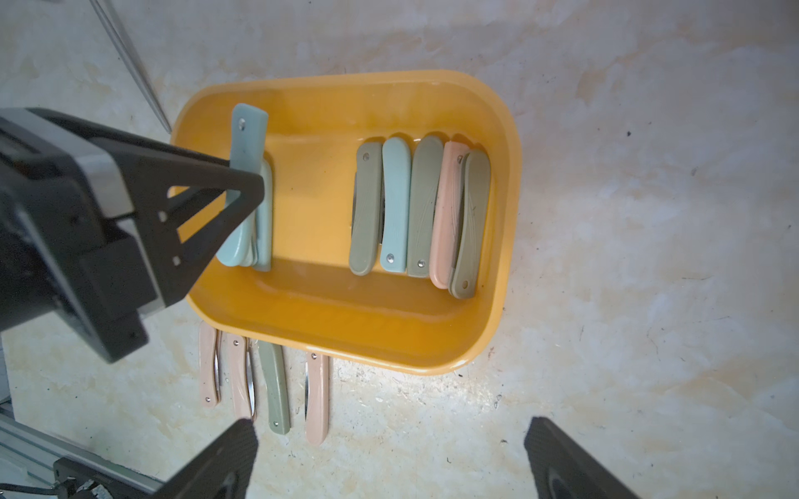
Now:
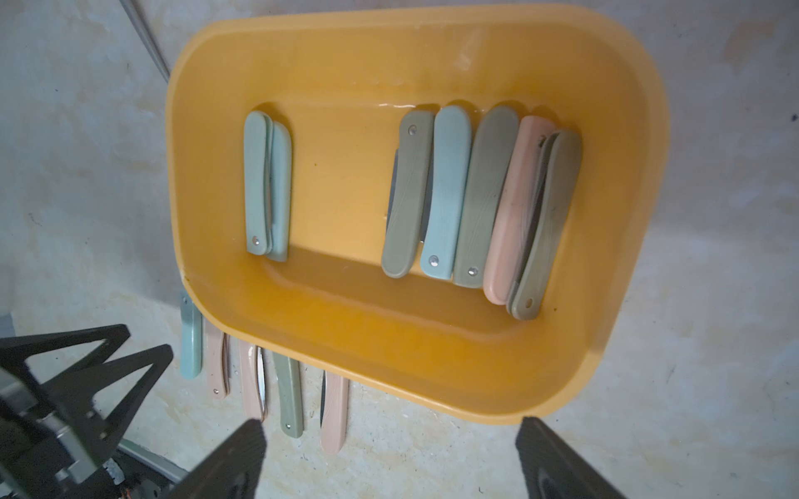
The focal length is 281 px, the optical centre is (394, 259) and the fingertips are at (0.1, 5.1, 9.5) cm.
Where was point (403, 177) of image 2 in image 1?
[362, 194]
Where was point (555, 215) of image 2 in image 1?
[476, 213]
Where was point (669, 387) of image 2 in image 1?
[582, 344]
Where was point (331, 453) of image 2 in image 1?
[315, 445]
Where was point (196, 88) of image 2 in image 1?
[193, 134]
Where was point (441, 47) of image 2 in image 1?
[377, 98]
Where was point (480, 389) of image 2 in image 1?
[427, 351]
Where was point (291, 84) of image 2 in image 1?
[271, 127]
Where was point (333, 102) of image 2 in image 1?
[305, 139]
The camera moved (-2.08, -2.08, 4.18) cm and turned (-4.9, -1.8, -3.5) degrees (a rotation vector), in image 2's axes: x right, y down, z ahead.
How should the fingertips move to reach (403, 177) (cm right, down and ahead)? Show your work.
In image 1: (362, 194)
Lens distortion: small
Corrected for the turn = (362, 194) rotated by (4.9, 1.8, 3.5) degrees = (375, 167)
Parallax in x = 375 - 403 = -28 px
Pixels from centre = 375 - 394 = -19 px
Depth = (focal length × move right - pixels from centre × move ahead) / parallax = (281 × (-2.08) - (-19) × 4.18) / (-28) = (-584.48 - (-79.42)) / (-28) = -505.06 / (-28) = 18.0 cm
Right of the camera ≈ 0.6 cm
Down from the camera ≈ -4.9 cm
From the fingertips = (right, down, depth) - fingertips = (0.6, -4.9, 18.0) - (0.1, 5.1, 9.5) = (0.5, -10.0, 8.5) cm
Between the fingers? no
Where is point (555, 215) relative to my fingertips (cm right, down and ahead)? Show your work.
In image 1: (476, 213)
Lens distortion: small
Corrected for the turn = (476, 213) rotated by (4.9, 1.8, 3.5) degrees = (491, 193)
Parallax in x = 491 - 555 = -64 px
Pixels from centre = 491 - 394 = 97 px
Depth = (focal length × move right - pixels from centre × move ahead) / parallax = (281 × (-2.08) - 97 × 4.18) / (-64) = (-584.48 - 405.46) / (-64) = -989.94 / (-64) = 15.5 cm
Right of the camera ≈ 9.0 cm
Down from the camera ≈ -2.3 cm
From the fingertips = (right, down, depth) - fingertips = (9.0, -2.3, 15.5) - (0.1, 5.1, 9.5) = (8.9, -7.4, 6.0) cm
Between the fingers? no
